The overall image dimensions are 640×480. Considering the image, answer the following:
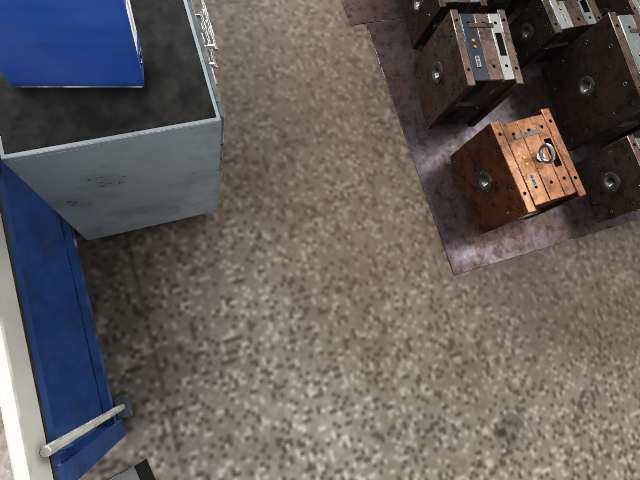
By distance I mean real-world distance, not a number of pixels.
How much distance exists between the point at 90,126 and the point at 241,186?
96.0 centimetres

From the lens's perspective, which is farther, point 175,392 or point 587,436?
point 587,436

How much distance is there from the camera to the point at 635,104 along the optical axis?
2.06m

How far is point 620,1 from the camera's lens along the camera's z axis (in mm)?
2420

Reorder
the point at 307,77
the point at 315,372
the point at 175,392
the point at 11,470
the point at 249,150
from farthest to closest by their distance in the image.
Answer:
the point at 307,77, the point at 249,150, the point at 315,372, the point at 175,392, the point at 11,470

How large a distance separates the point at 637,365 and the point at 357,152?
1653 millimetres

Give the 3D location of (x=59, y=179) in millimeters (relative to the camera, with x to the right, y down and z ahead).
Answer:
(-667, -155, 1235)

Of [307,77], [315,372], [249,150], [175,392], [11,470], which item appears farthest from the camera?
[307,77]

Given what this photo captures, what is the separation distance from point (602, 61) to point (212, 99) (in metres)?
1.89

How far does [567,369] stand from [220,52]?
212.4cm

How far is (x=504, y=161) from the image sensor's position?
6.389ft

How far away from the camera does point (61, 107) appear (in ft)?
3.63

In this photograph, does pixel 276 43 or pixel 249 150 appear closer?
pixel 249 150

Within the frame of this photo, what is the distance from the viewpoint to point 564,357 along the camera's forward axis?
2.20 meters

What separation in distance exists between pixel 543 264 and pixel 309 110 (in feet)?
4.32

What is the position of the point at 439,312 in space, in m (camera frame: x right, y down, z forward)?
(0.524, 0.318, 2.115)

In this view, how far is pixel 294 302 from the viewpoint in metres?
1.99

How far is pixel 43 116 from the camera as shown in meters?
1.09

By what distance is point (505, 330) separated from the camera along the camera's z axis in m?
2.16

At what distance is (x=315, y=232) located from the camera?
6.809 feet

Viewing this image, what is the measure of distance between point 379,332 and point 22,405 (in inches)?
54.70

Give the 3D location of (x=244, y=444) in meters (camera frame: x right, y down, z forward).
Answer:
(-0.285, 0.773, 1.824)
